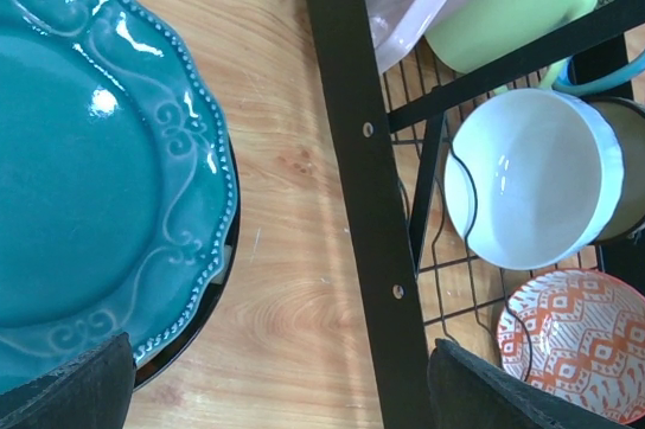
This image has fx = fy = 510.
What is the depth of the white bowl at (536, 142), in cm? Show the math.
True span ≈ 11.4 cm
Edges: (534, 89), (534, 268)
Span in the image = 268 − 89 = 179 px
Distance from the camera = focal length × true span / span in the image = 510 × 11.4 / 179 = 32.5 cm
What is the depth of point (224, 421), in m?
0.305
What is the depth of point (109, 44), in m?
0.243
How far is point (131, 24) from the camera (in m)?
0.242
